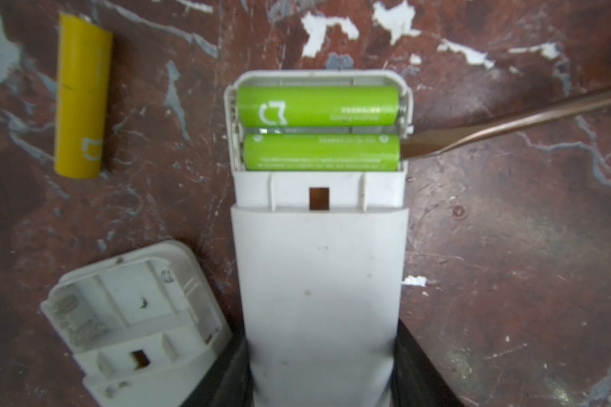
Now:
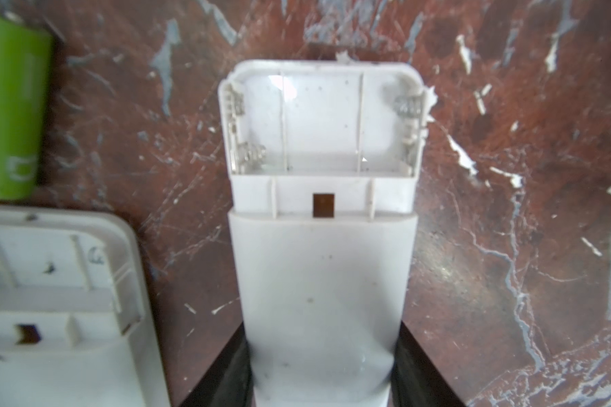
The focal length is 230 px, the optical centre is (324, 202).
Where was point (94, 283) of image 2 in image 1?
[177, 307]
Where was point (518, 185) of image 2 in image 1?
[554, 53]
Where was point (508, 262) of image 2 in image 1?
[586, 151]
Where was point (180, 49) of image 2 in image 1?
[181, 82]
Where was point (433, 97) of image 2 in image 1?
[409, 10]
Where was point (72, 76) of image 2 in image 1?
[119, 140]
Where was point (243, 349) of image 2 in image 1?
on the gripper
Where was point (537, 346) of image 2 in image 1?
out of view
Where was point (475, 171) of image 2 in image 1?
[491, 63]
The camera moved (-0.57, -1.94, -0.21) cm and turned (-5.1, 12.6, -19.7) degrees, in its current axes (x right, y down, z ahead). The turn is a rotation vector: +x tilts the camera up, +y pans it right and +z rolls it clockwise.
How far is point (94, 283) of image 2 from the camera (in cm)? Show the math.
Same point in image 1: (177, 307)
Lens distortion: small
Corrected for the turn = (177, 307) rotated by (5.1, -12.6, 19.7) degrees = (69, 228)
Disparity in y = 228 - 283 = -55 px
Pixels from centre = 228 - 202 = 26 px
Depth = (focal length · move down - pixels from centre · move ahead) / disparity = (230 · (-1.94) - 26 · (-0.21)) / (-55) = (-446.2 - (-5.46)) / (-55) = -440.74 / (-55) = 8.0 cm
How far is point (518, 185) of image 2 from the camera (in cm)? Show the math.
Same point in image 1: (554, 53)
Lens distortion: small, but non-square pixels can throw off triangulation
Depth ≈ 8.3 cm
